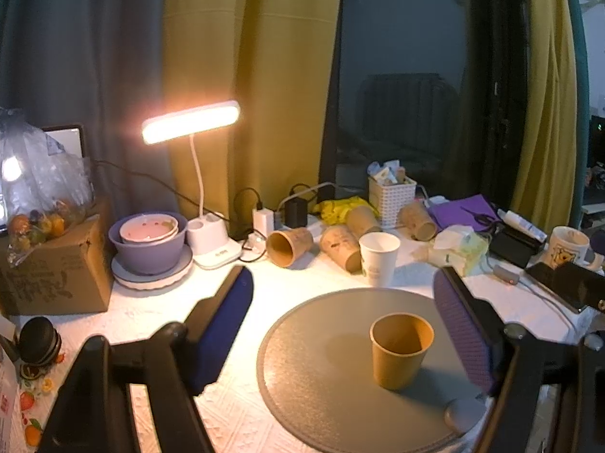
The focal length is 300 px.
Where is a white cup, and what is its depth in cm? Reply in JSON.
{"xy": [379, 248], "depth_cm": 51.8}
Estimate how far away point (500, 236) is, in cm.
61.3
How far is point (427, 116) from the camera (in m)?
1.057
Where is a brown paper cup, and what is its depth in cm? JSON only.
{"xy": [403, 338], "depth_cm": 32.0}
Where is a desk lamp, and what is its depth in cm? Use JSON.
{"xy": [213, 250], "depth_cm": 56.1}
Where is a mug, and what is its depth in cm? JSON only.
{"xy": [568, 243], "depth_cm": 46.3}
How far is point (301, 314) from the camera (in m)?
0.426
